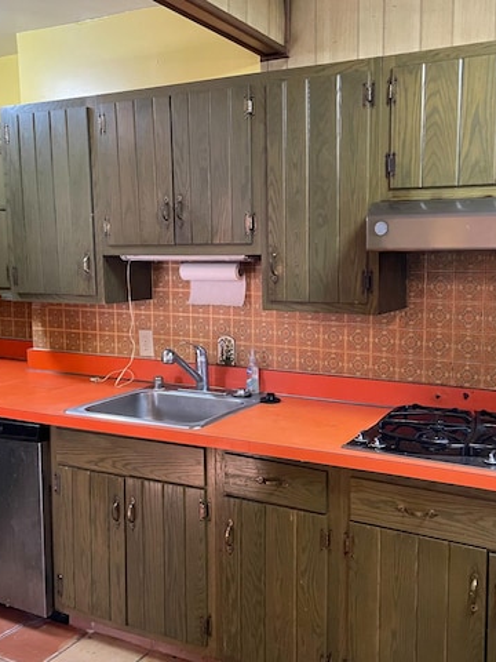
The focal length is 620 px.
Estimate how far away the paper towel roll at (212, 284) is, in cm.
272.9
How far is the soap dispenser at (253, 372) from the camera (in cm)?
271.1
